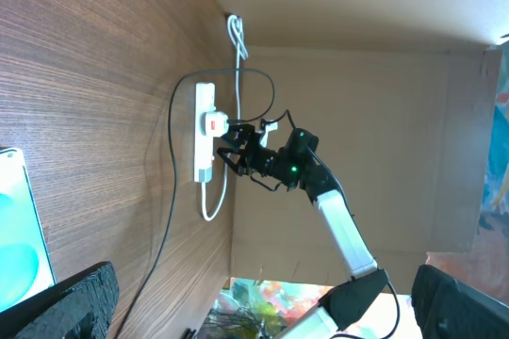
### I need the approach-axis distance from the fingertips to the phone @ <10, 273>. Measure in mm. Digits only.
102

### Tell me whether the phone @ <10, 273> is left or right of the end effector.
left

